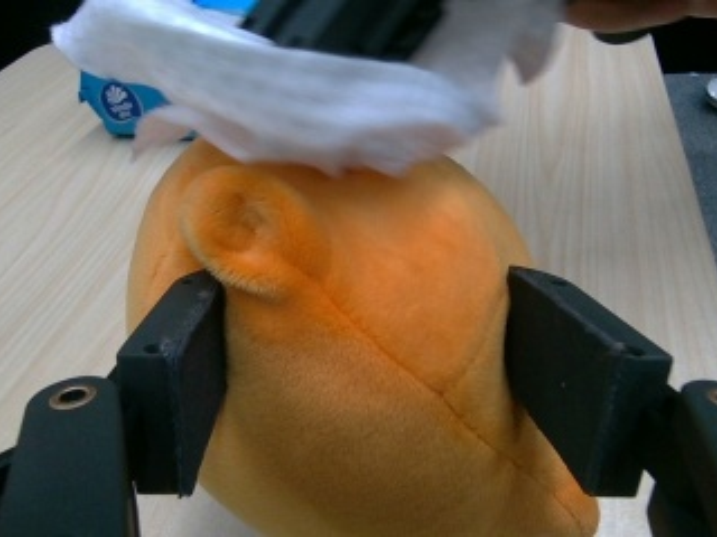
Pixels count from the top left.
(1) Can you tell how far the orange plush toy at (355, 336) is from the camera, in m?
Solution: 0.081 m or so.
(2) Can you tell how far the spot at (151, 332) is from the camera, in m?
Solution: 0.070 m or so.
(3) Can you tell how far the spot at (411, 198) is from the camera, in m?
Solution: 0.091 m or so.
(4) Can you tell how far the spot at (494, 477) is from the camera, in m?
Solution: 0.089 m or so.
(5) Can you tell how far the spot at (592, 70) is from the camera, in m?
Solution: 0.340 m or so.
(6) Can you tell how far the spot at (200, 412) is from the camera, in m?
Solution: 0.074 m or so.
